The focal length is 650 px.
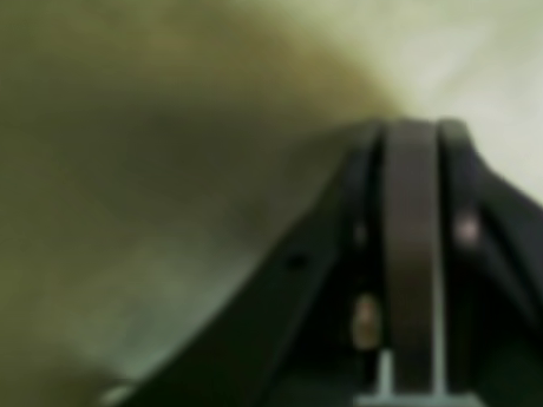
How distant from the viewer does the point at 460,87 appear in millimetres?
136

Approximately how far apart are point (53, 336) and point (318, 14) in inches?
3.11

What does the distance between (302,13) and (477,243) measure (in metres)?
0.063

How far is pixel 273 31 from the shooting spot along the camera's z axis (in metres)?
0.127

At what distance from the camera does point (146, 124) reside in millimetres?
129

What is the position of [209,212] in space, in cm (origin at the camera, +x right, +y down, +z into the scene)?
(-1.1, 0.2, 13.3)

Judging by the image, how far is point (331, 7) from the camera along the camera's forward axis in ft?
0.416

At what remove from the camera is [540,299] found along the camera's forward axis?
0.233 ft

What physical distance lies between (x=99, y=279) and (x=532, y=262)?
0.086 meters

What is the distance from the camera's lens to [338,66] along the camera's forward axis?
13.0 centimetres

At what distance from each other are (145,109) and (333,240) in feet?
0.182

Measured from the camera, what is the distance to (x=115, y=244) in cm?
13.3

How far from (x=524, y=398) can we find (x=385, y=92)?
0.245 feet

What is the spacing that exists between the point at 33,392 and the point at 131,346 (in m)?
0.019

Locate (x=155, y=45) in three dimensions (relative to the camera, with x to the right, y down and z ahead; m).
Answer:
(-0.020, -0.029, 0.126)

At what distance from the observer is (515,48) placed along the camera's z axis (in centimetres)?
13.4

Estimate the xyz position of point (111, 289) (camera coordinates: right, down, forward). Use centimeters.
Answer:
(-2.9, 1.6, 13.5)

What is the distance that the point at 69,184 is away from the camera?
0.427 feet
